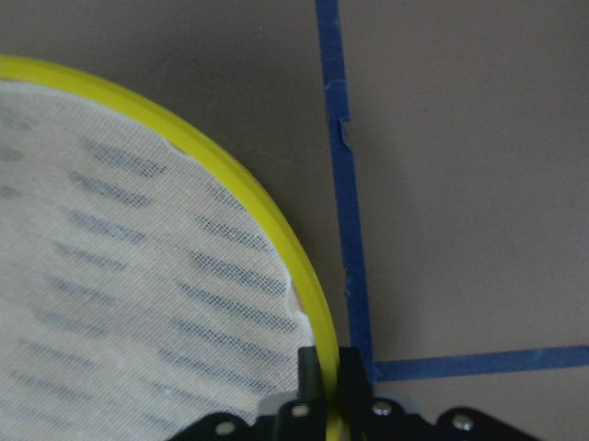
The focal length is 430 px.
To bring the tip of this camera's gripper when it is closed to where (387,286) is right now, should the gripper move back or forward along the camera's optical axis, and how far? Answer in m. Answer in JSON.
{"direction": "forward", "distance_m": 0.037}

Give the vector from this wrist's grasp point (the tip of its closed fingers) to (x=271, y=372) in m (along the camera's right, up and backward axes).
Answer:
(-0.022, -0.004, -0.014)

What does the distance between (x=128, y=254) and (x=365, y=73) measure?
0.129 m

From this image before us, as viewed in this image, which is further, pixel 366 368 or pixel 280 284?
pixel 366 368

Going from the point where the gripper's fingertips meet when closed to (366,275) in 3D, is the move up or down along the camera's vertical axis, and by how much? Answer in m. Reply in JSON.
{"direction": "up", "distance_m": 0.032}

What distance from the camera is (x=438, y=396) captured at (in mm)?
201

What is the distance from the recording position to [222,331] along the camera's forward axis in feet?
0.583

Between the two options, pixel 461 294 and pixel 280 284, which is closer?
pixel 280 284

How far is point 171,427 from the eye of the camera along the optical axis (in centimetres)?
18.5

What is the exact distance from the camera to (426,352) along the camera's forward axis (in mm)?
199

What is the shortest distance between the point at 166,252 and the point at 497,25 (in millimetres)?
170

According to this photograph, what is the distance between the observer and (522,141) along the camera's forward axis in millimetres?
186

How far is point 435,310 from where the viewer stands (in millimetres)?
196

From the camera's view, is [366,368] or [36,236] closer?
[36,236]

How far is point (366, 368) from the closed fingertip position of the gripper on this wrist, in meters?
0.048

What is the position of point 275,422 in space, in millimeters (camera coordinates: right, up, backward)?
(-5, -53, -113)

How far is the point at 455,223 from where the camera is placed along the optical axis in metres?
0.192

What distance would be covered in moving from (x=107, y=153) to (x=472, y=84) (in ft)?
0.508

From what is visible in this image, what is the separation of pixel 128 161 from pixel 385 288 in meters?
0.123

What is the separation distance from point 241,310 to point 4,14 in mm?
179

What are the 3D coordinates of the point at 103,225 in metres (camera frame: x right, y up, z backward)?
(-0.080, -0.002, -0.177)

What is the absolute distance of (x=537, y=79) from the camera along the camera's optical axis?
0.183 metres

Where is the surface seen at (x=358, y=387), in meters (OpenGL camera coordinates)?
(0.018, -0.050, -0.127)

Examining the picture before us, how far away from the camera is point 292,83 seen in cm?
19.2

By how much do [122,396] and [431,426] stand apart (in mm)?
136
